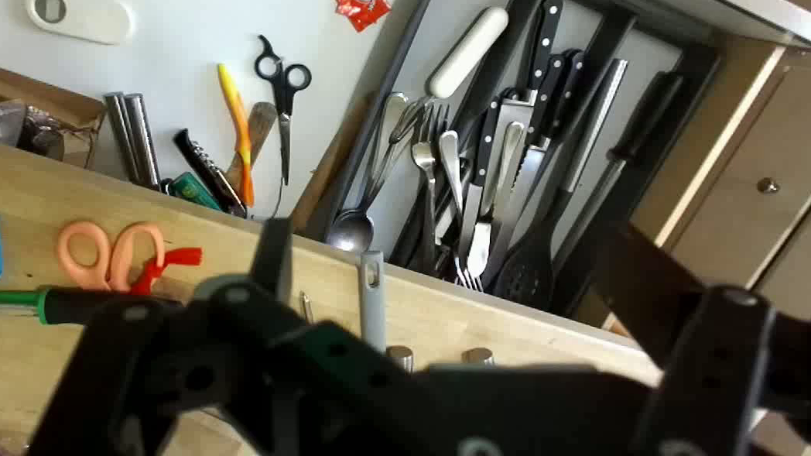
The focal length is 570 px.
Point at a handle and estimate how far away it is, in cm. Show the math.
Location: (655, 102)
Opposite edges: (619, 157), (673, 73)
Size in pixels = sqrt((673 - 619)^2 + (157 - 73)^2) = 100 px
Physical size ≈ 10.9 cm
Distance from the camera = focal length * physical size / size in pixels = 570 * 10.9 / 100 = 62.1 cm
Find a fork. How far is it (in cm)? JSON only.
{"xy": [421, 149], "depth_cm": 65.1}
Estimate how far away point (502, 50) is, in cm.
61.4
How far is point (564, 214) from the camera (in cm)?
71.1
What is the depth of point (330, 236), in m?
0.659
